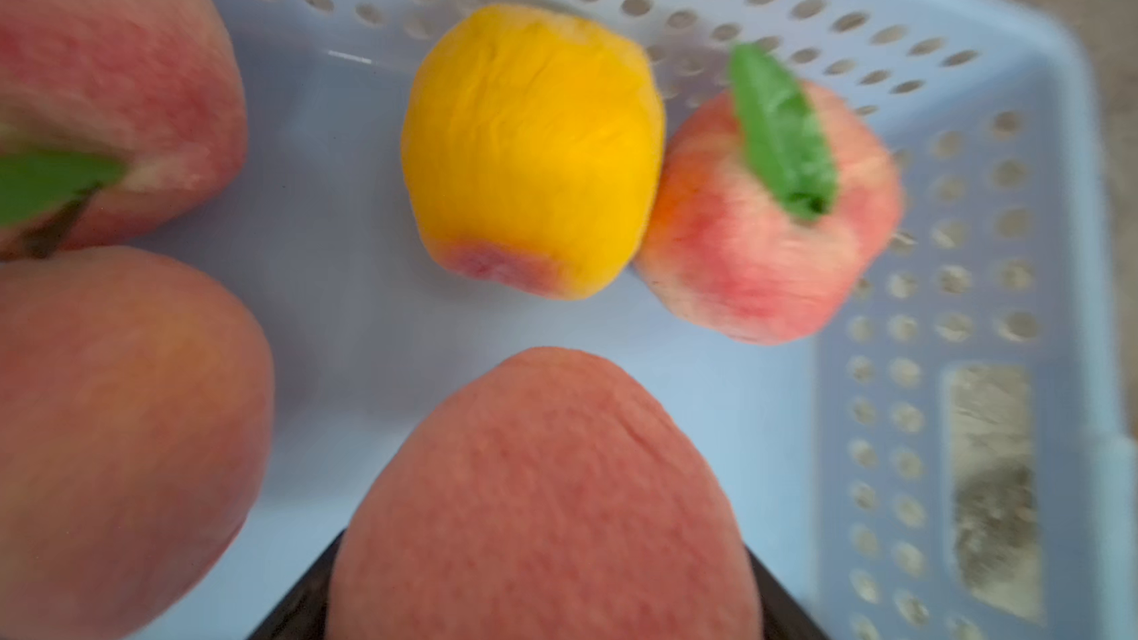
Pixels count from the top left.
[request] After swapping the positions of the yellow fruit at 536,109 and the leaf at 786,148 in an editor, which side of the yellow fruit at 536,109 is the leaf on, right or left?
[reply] Left
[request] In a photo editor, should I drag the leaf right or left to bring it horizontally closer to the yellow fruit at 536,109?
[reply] Left
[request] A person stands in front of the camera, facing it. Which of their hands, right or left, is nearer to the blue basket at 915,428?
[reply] Left
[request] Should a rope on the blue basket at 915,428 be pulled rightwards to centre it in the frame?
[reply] No
